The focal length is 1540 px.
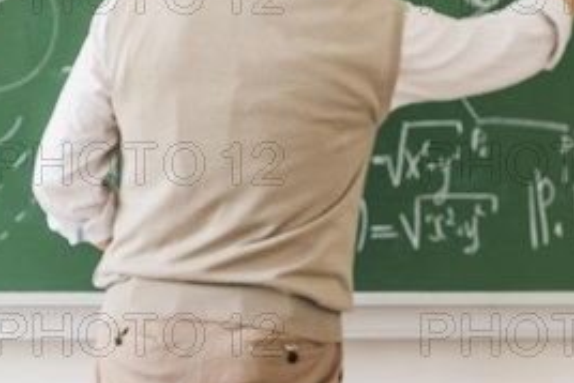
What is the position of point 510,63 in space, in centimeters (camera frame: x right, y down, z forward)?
(40, -23, 276)

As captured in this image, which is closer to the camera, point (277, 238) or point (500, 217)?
point (277, 238)

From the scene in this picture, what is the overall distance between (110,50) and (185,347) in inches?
19.9

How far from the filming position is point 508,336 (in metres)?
3.04

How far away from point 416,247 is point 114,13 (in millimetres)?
827

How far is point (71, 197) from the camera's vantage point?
8.71ft

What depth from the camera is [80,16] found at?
2.97 metres

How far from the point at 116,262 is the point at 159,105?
0.88 feet

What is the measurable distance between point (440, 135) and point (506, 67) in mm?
301

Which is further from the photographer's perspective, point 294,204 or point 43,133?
point 43,133

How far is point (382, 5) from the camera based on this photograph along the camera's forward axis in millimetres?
2537

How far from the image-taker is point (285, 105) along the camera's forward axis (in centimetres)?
243

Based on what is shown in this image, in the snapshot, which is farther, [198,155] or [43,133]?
[43,133]

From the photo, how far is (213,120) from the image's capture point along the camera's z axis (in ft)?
7.99

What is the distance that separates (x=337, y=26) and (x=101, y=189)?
1.70ft

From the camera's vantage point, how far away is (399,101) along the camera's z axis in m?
2.69

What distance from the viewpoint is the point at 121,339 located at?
8.06ft

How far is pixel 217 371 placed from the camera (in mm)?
2391

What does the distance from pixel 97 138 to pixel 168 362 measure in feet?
1.43

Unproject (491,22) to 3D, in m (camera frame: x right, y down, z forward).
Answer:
(0.36, -0.30, 2.75)

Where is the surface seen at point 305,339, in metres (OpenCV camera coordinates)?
(0.03, 0.24, 2.46)
